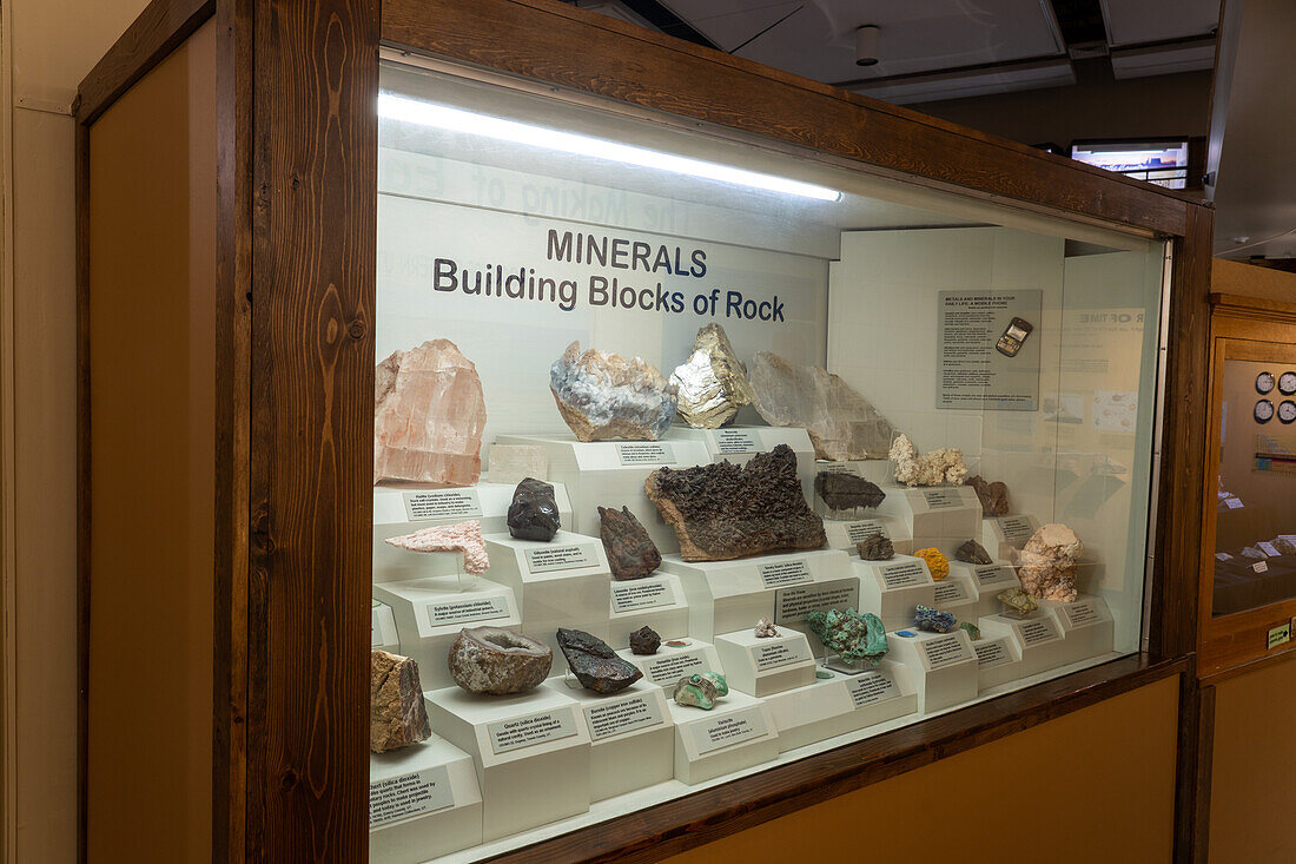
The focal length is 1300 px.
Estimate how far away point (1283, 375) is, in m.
3.99
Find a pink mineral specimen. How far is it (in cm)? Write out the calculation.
Position in the image: (428, 416)
Opposite edges: (427, 342), (429, 482)
Size in the image = √((429 − 427)² + (482 − 342)²) = 140 px
Real size ≈ 24.7 cm
Depth = focal length × real size ÷ size in the image = 1300 × 24.7 ÷ 140 = 229.4 cm
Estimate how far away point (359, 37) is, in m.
1.97
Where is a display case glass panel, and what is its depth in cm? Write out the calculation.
Position in the image: (721, 456)
Opposite edges: (377, 508), (1155, 386)
Size in the image = √((1155 − 377)² + (508 − 386)²) = 788 px
Real size ≈ 163.2 cm
Depth = focal length × real size ÷ size in the image = 1300 × 163.2 ÷ 788 = 269.2 cm
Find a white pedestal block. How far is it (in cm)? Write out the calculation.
Position in the image: (613, 476)
Opposite edges: (496, 440), (709, 463)
Size in the image = √((709 − 496)² + (463 − 440)²) = 214 px
Real size ≈ 43.8 cm
Depth = focal length × real size ÷ size in the image = 1300 × 43.8 ÷ 214 = 266.1 cm
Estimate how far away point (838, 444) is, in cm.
301.9
